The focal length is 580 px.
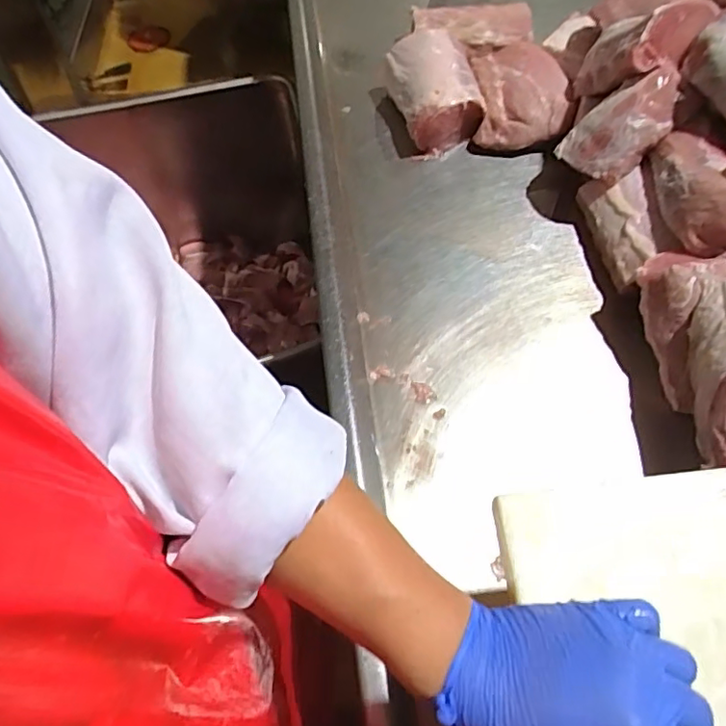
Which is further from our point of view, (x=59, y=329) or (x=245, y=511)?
(x=245, y=511)

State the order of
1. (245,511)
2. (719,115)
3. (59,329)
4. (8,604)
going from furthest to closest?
(719,115), (245,511), (59,329), (8,604)

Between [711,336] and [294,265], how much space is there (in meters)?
1.13

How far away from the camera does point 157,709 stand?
0.25 metres

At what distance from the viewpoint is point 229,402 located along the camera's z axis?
0.28 m

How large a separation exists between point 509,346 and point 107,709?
532mm

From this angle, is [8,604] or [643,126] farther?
[643,126]

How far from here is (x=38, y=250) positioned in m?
0.23

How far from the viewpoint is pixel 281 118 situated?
48.99 inches

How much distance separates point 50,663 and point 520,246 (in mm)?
662

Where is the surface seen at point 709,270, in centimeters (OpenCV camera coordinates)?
(34.9, -9.4, 58.4)

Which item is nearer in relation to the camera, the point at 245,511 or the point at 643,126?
the point at 245,511

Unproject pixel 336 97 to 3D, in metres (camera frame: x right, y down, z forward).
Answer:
(-0.042, -0.423, 0.924)

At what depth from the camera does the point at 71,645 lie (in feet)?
0.68

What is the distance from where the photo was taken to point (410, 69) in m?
0.82

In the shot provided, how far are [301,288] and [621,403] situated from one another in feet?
3.32

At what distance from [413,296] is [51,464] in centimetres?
53.6

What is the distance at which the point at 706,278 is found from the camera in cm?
58.2

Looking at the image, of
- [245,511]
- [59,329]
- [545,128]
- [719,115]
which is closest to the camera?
[59,329]

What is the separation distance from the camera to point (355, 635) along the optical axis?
28.9 centimetres

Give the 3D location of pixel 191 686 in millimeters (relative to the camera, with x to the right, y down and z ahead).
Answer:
(-81, 153, 274)

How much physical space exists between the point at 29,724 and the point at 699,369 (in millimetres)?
554

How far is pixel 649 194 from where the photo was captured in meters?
0.68
